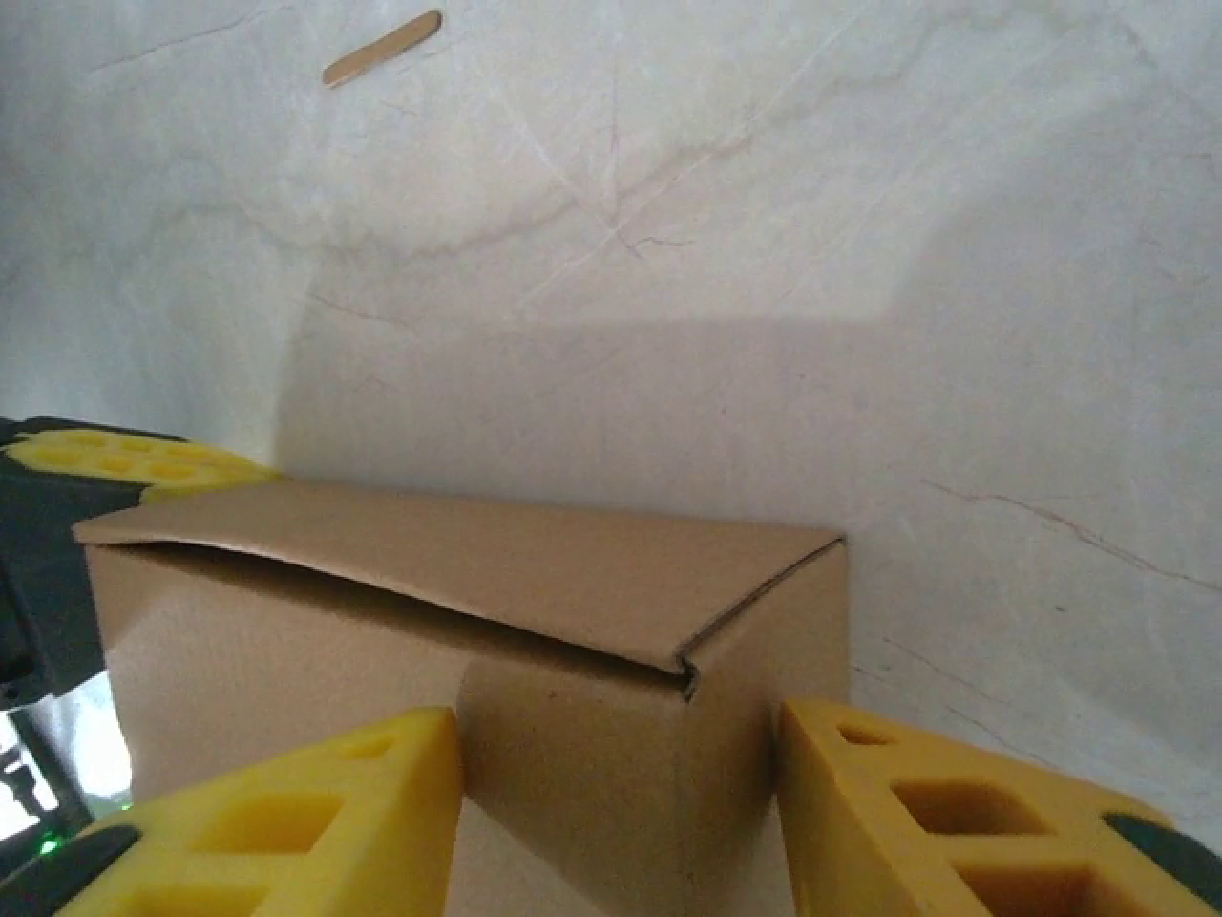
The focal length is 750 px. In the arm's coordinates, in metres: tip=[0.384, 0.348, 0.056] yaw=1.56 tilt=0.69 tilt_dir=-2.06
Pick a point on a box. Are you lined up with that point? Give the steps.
Box: pixel (478, 612)
Spot straight below the gripper: (614, 744)
Error right in the picture ≈ -0.014 m
Error up in the picture ≈ 0.017 m
Picture right, in the arm's axes = (cos(yaw), sin(yaw)) = (cos(1.56), sin(1.56)) = (0.011, 1.000)
Picture up, in the arm's axes = (-sin(yaw), cos(yaw)) = (-1.000, 0.011)
Move = error right × picture right + error up × picture up = -0.014 × (0.011, 1.000) + 0.017 × (-1.000, 0.011) = (-0.017, -0.014) m
Target = tip + move = (0.384, 0.348) + (-0.017, -0.014) = (0.367, 0.334) m
Length of the move = √((-0.017)² + (-0.014)²) = 0.022 m
Lined up (within 0.02 m)? 0.022 ≥ 0.02, so no
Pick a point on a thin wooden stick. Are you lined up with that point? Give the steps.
Thin wooden stick: pixel (382, 48)
Spot straight below the gripper: (614, 744)
Error right in the picture ≈ -0.086 m
Error up in the picture ≈ 0.111 m
Picture right, in the arm's axes = (cos(yaw), sin(yaw)) = (cos(1.56), sin(1.56)) = (0.011, 1.000)
Picture up, in the arm's axes = (-sin(yaw), cos(yaw)) = (-1.000, 0.011)
Move = error right × picture right + error up × picture up = -0.086 × (0.011, 1.000) + 0.111 × (-1.000, 0.011) = (-0.112, -0.085) m
Target = tip + move = (0.384, 0.348) + (-0.112, -0.085) = (0.272, 0.263) m
Length of the move = √((-0.112)² + (-0.085)²) = 0.141 m
Lined up (within 0.02 m)? 0.141 ≥ 0.02, so no
